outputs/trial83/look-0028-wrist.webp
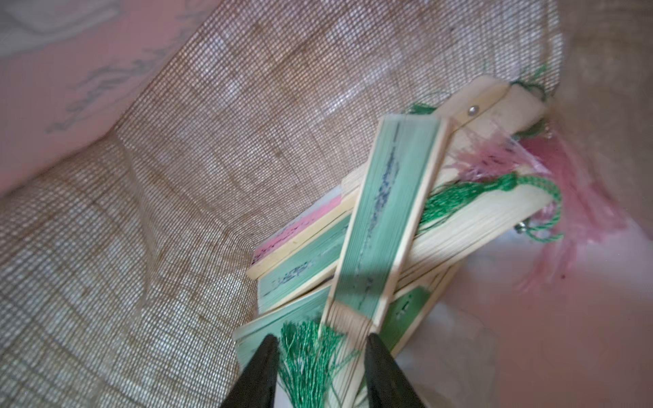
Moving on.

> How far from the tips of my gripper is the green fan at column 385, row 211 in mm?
73 mm
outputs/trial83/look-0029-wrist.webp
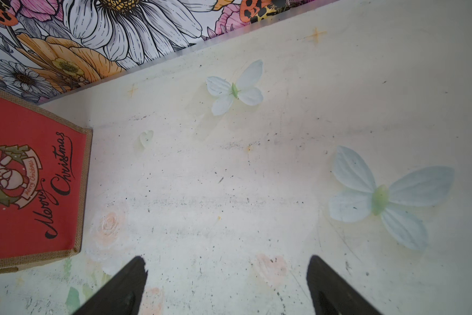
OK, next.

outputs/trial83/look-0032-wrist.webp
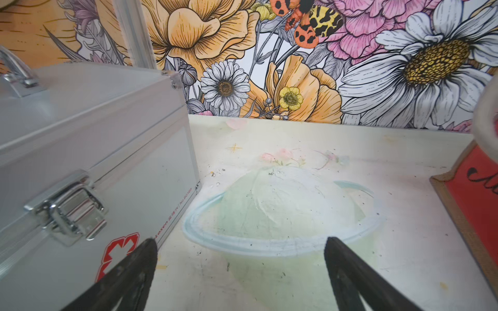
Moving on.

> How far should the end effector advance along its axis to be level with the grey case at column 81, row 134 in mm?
33 mm
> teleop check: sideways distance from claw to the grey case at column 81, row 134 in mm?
left 95 mm
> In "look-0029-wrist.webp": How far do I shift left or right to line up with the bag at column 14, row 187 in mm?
left 330 mm
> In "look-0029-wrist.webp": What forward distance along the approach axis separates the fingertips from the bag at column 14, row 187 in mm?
167 mm
